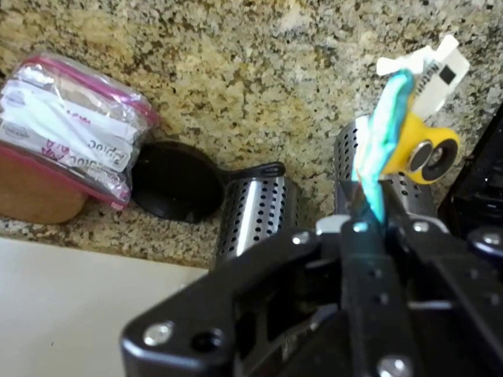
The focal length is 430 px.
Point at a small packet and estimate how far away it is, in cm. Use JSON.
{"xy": [62, 115], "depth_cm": 52.0}
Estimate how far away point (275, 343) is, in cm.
11.5
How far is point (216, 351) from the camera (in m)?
0.086
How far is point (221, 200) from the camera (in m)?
0.660
